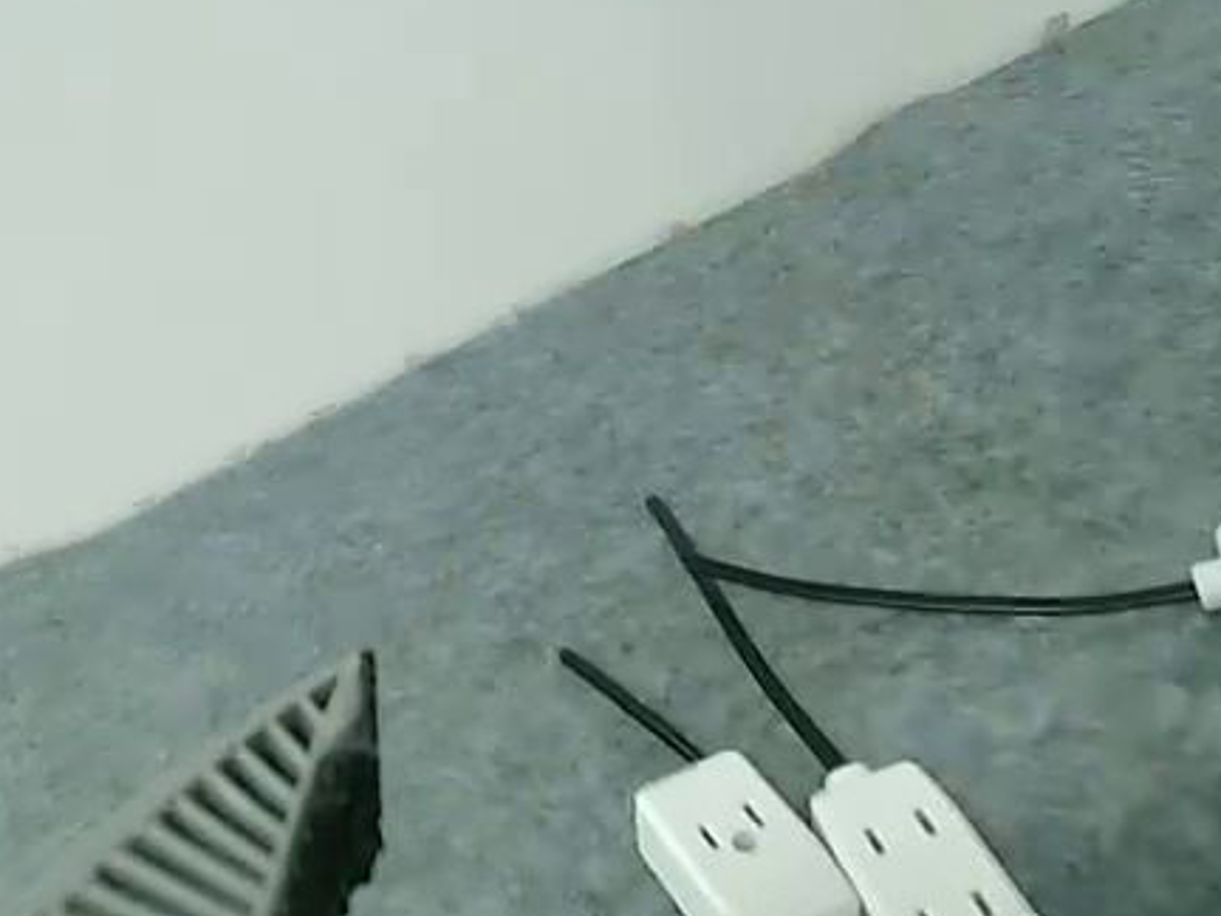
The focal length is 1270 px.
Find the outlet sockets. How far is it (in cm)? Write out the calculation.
Position in the image: (744, 863)
Edge pixels: (681, 915), (807, 824)
Size in pixels = sqrt((807 - 681)**2 + (915 - 824)**2) = 155 px
Physical size ~ 3.4 cm
Depth = focal length * physical size / size in pixels = 1270 * 3.4 / 155 = 27.9 cm
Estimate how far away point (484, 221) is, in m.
0.510
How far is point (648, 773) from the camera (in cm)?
32.5
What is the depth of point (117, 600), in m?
0.462
